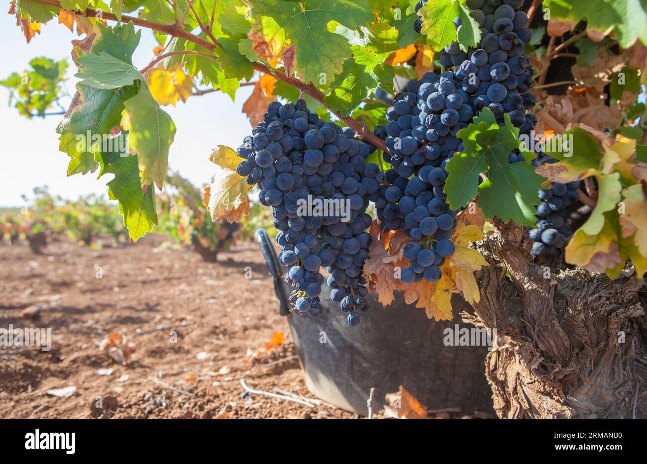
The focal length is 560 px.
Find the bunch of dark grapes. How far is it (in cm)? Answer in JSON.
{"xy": [315, 179], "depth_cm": 46.6}
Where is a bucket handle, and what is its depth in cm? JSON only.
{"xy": [273, 269], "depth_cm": 73.4}
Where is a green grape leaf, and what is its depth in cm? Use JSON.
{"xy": [134, 112], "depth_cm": 44.6}
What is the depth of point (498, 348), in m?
0.547
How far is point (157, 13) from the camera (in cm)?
61.1
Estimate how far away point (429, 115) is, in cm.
46.4
